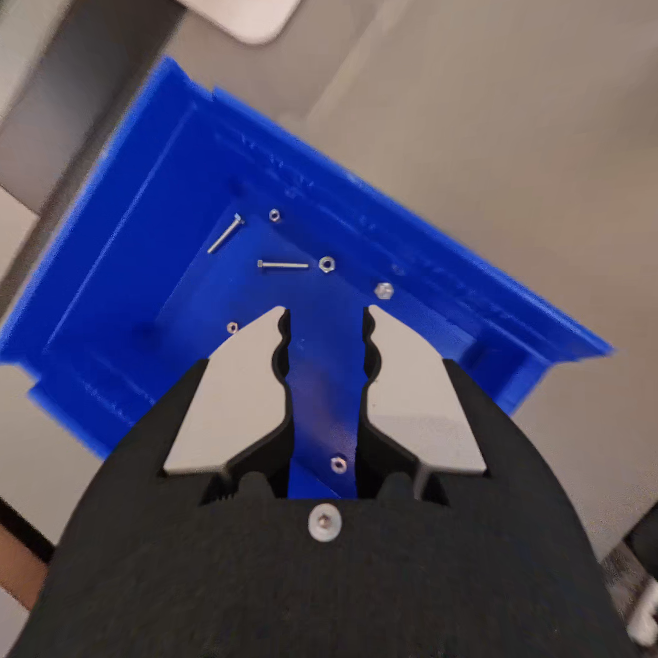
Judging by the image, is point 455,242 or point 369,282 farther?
point 369,282

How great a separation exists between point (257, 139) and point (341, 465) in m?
0.256

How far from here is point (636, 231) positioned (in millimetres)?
217

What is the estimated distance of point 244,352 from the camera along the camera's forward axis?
0.095 m

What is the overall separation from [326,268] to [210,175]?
118 mm

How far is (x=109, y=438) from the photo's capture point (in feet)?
0.563

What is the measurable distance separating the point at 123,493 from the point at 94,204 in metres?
0.185

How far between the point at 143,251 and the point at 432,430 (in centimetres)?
23.8

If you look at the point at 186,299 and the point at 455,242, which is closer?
the point at 455,242

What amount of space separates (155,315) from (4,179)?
0.738 feet

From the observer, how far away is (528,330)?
0.536 feet

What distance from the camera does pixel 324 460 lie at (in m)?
0.250

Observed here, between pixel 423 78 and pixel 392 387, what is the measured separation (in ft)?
0.931

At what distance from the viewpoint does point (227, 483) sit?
6.3cm

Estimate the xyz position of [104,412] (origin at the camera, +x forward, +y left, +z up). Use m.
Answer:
(0.185, 0.150, -0.056)

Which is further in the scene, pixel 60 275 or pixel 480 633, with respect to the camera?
pixel 60 275

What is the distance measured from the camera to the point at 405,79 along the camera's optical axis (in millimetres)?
238

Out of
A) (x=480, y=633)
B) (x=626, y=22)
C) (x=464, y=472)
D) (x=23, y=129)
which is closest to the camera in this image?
(x=480, y=633)

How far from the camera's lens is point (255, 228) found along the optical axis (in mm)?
254

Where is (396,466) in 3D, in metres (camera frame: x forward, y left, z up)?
(0.067, -0.016, -0.033)

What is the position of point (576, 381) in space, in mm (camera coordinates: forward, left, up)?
(225, -202, -42)

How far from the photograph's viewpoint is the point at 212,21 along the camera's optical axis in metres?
0.258

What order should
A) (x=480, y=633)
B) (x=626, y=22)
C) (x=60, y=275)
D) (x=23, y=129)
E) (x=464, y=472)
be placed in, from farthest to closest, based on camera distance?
(x=23, y=129) > (x=626, y=22) > (x=60, y=275) > (x=464, y=472) > (x=480, y=633)
